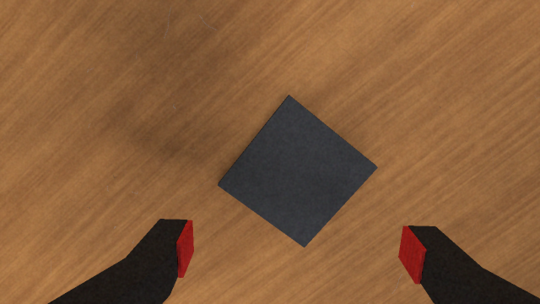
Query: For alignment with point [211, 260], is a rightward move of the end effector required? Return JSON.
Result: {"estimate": false}
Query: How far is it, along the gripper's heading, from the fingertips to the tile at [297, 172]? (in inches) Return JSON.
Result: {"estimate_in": 2.4}
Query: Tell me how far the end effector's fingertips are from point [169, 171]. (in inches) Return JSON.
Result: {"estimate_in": 3.5}
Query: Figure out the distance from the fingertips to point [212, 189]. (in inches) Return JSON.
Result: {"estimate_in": 3.0}
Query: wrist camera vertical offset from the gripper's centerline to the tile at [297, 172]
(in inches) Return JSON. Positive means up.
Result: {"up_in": 0.1}
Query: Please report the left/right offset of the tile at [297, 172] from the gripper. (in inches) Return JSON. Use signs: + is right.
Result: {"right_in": 0.2}
